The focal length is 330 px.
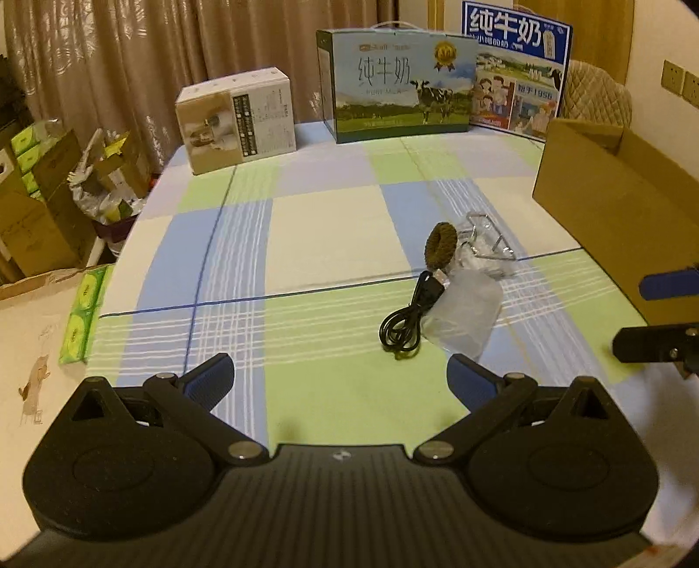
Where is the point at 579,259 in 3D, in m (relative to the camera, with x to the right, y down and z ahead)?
(0.285, -0.023, 0.319)

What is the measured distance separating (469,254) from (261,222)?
241 millimetres

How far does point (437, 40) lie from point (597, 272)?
0.43m

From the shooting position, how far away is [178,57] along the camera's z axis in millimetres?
1001

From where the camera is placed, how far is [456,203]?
15.67 inches

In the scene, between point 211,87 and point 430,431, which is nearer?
point 430,431

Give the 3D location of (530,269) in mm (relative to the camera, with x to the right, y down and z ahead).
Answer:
(204, -10, 313)

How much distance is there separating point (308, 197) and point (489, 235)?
0.23 metres

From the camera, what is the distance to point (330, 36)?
0.40m

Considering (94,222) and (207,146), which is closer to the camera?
(207,146)

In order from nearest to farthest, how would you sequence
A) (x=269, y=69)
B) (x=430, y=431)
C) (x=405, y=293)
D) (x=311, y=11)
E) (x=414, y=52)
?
(x=430, y=431), (x=405, y=293), (x=414, y=52), (x=269, y=69), (x=311, y=11)

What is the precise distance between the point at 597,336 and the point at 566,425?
27.2 cm

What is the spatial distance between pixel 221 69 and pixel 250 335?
1298 mm

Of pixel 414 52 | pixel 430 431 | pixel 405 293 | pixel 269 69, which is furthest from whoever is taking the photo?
pixel 269 69

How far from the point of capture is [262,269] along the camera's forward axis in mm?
329

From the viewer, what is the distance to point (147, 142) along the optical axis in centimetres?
122.2

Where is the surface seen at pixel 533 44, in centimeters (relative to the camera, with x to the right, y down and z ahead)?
(36.3, -44.5, 42.1)

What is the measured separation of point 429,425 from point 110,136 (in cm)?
164.7

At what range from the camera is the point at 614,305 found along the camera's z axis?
10.51 inches

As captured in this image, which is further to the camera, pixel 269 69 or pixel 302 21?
pixel 302 21

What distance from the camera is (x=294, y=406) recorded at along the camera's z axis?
22.7 cm

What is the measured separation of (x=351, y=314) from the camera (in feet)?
0.94

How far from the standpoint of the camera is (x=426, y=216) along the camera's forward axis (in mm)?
381
